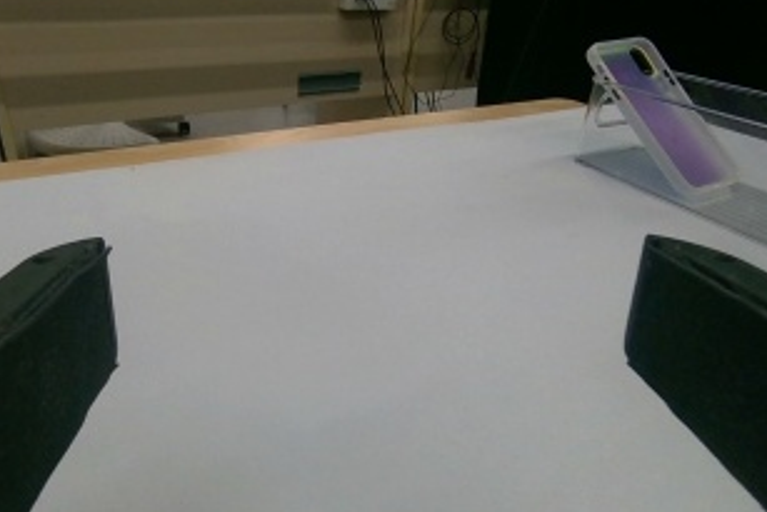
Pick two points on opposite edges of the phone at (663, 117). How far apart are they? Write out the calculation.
True size ~ 15.2 cm
Opposite edges: (612, 41), (715, 195)
Size in pixels = sqrt((715 - 612)**2 + (195 - 41)**2) = 185 px
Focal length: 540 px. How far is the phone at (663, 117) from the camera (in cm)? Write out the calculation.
Distance from the camera = focal length * true size / size in pixels = 540 * 15.2 / 185 = 44.4 cm
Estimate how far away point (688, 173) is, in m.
0.399
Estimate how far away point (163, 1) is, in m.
1.319
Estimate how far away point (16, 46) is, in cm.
123.0
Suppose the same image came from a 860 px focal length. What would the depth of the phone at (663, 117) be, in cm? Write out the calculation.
Distance from the camera = focal length * true size / size in pixels = 860 * 15.2 / 185 = 70.7 cm
